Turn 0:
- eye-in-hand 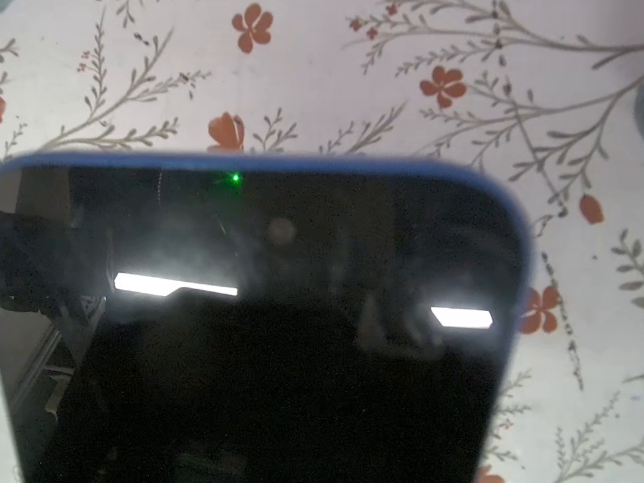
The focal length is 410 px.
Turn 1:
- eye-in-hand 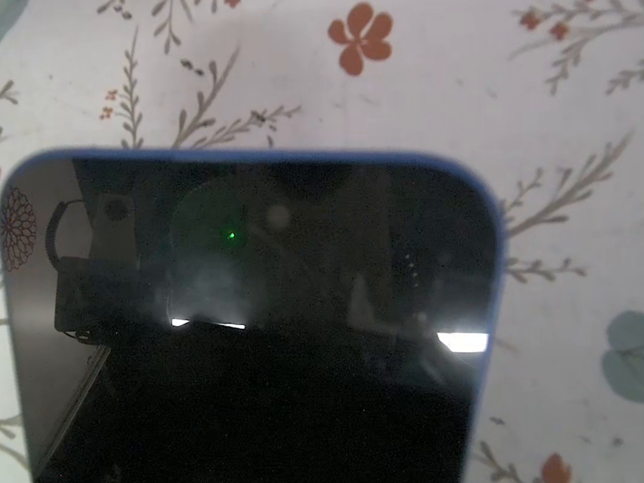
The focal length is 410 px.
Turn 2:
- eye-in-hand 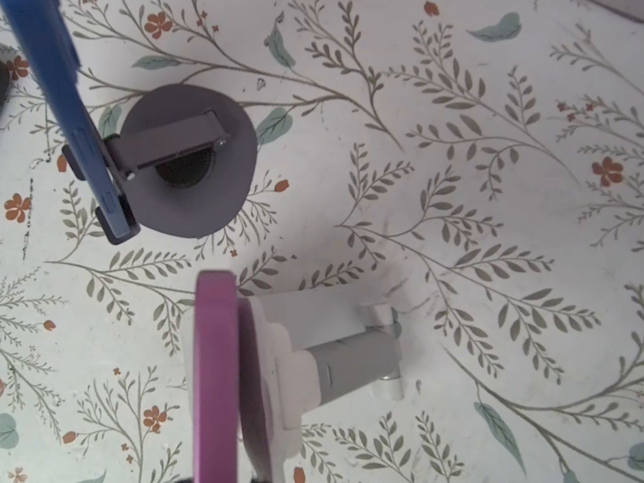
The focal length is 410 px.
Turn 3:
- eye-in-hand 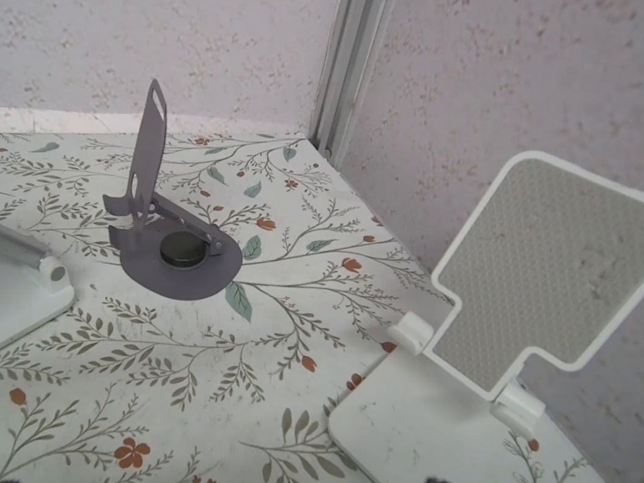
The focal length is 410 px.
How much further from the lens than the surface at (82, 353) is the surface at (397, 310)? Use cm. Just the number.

10.3

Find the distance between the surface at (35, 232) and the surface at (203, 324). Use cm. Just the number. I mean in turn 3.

14.1

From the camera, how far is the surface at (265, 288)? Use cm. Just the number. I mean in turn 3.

27.8

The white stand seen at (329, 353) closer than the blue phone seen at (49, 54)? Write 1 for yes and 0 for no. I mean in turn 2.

0

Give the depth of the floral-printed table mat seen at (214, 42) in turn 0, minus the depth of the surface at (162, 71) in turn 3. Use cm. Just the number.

-27.1

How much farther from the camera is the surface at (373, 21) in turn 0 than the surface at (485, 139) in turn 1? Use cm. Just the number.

5.4

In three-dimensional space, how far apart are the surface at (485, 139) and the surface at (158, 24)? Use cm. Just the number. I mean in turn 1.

9.2

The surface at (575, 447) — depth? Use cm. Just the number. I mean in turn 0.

16.3

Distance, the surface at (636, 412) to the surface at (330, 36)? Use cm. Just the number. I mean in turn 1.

10.8

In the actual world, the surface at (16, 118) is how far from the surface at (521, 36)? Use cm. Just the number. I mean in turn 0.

19.8

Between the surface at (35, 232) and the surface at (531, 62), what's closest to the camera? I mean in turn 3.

surface at (35, 232)

